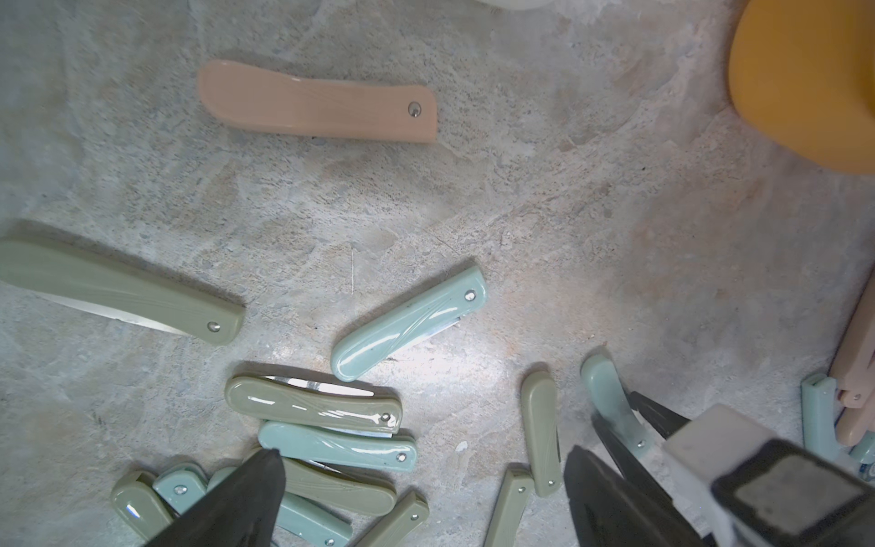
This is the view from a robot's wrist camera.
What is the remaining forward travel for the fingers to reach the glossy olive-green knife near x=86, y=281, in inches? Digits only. 2.3
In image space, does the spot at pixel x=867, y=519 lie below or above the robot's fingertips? below
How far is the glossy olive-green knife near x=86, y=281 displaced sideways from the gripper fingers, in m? left 0.150
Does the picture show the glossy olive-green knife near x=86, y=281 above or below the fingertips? above
